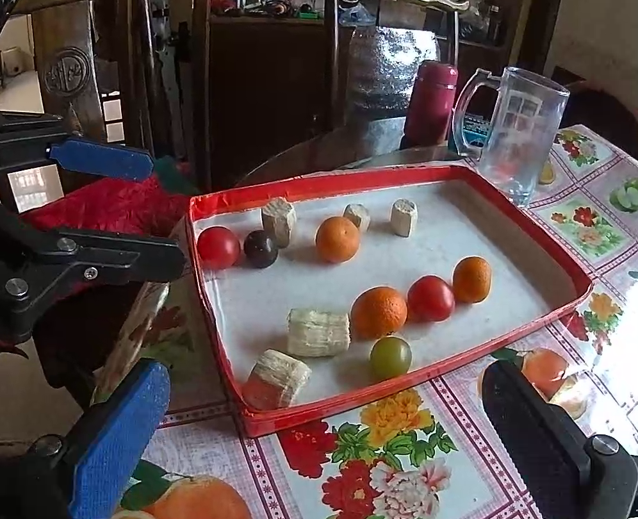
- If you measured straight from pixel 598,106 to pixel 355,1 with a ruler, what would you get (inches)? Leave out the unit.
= 47.0
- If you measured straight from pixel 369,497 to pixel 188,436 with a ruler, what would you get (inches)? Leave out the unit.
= 4.1
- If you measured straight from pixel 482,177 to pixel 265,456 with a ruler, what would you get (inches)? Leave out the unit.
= 13.6
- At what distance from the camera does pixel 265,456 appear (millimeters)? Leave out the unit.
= 193
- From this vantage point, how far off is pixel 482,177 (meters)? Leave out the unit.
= 0.392
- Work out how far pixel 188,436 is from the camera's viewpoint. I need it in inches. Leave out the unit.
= 7.7
